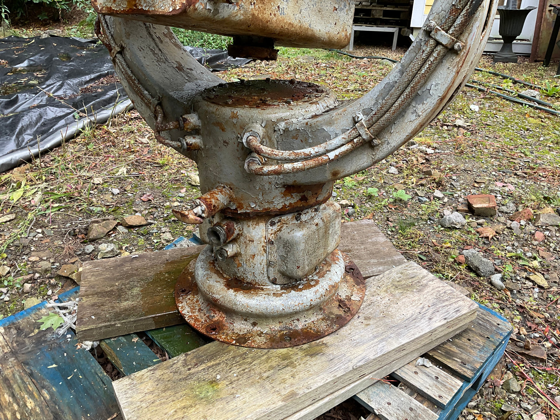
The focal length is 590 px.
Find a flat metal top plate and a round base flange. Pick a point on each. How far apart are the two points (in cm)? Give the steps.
Flat metal top plate: at (264, 93), depth ≈ 132.5 cm
Round base flange: at (277, 324), depth ≈ 140.0 cm
Gap in the image plane ≈ 53.3 cm
Depth gap = 140.0 − 132.5 = 7.5 cm
Straight-line distance = √(gap in the image plane² + depth gap²) = √(53.3² + 7.5²) = 53.8 cm
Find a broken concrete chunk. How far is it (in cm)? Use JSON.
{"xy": [479, 262], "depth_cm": 199.1}
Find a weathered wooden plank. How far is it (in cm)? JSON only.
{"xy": [131, 293], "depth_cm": 151.2}
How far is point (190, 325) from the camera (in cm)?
142.1
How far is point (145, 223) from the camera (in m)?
2.204
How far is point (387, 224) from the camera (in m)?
2.264
